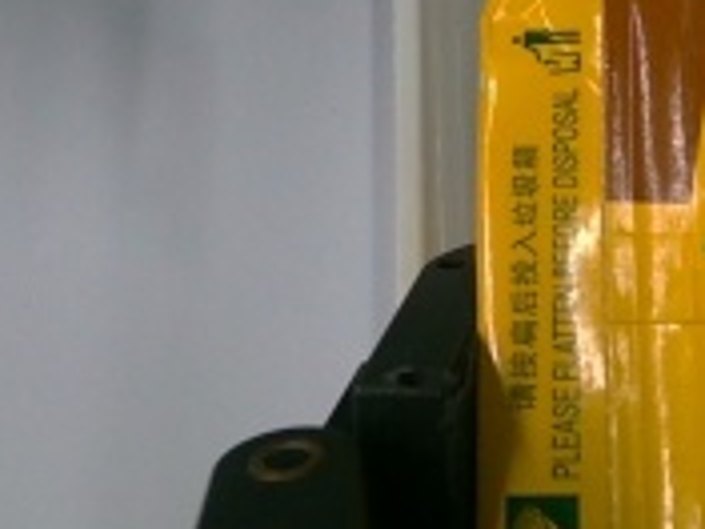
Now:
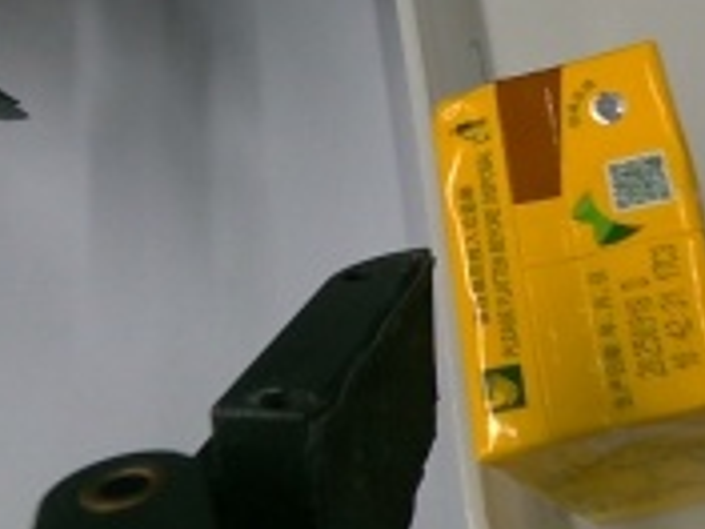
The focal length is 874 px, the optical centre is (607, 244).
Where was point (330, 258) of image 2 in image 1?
[274, 156]
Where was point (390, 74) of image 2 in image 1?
out of view
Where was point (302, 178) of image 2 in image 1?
[252, 46]
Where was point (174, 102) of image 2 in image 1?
out of view
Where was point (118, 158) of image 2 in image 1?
out of view
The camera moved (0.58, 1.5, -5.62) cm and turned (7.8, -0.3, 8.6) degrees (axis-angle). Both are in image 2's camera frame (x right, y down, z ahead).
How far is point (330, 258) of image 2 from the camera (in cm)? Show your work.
In image 1: (274, 156)
Lens distortion: small
With the camera's turn undone = (274, 156) rotated by (-7.8, 0.3, -8.6) degrees = (279, 325)
Disparity in y = 325 − 258 = 67 px
Pixels from centre = 325 − 244 = 81 px
Depth = (focal length × move down − pixels from centre × move ahead) ÷ disparity = (874 × 1.5 − 81 × (-5.62)) ÷ 67 = (1311 − (-455.22)) ÷ 67 = 1766.22 ÷ 67 = 26.4 cm
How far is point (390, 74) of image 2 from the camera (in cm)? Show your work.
In image 1: out of view, so can't triangulate
Depth by eye ≈ 28.7 cm
